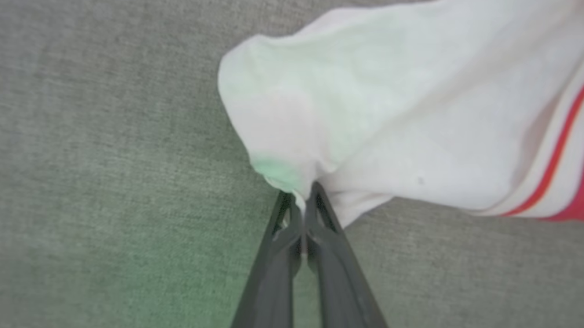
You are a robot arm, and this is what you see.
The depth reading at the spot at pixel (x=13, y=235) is 4 in.
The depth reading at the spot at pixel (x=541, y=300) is 4 in.
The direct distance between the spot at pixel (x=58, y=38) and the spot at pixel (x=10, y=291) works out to 4 in.
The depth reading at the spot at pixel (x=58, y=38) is 4 in.
